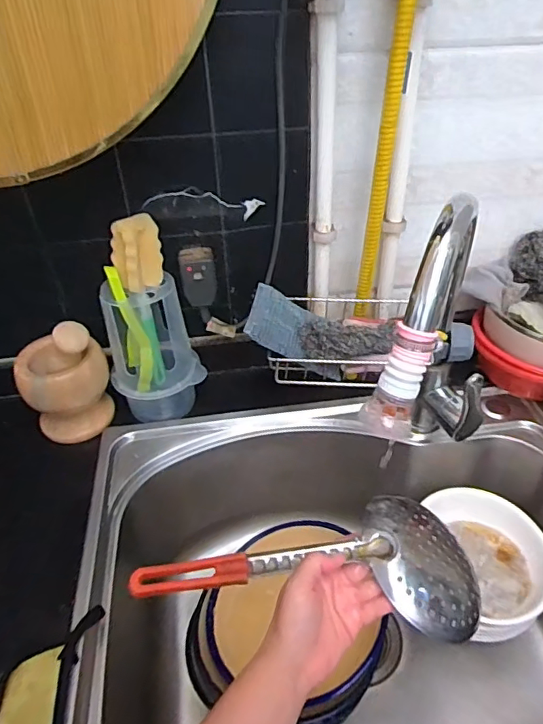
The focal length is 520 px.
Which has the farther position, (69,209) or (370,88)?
(69,209)

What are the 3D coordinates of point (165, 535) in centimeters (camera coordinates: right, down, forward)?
(-13.3, 21.8, 66.2)

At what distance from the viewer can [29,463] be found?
72.5 centimetres

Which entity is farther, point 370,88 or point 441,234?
point 370,88

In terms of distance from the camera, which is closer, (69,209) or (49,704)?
(49,704)

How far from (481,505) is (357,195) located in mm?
420

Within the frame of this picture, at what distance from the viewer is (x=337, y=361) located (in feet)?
1.800

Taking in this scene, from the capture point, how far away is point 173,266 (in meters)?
0.631

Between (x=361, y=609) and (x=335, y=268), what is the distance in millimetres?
412

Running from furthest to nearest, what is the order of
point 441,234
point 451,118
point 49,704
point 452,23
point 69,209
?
point 69,209 > point 451,118 > point 452,23 > point 49,704 > point 441,234

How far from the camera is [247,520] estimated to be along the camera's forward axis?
730 millimetres

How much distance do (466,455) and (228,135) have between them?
1.636 ft

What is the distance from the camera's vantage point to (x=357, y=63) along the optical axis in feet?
1.787

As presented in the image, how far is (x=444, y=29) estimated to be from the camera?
54.3 cm

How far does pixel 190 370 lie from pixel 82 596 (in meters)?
0.284

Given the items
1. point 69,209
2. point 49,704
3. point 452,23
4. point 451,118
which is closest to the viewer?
point 49,704

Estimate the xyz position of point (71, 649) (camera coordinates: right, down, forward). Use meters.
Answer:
(-0.176, 0.252, 0.466)

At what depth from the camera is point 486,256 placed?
0.716m

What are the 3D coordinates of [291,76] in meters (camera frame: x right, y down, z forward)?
(0.022, -0.302, 0.544)

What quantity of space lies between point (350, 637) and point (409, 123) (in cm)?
51.6

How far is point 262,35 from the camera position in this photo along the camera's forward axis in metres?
0.516

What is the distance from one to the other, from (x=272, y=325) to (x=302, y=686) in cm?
32.7

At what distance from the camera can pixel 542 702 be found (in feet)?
1.896
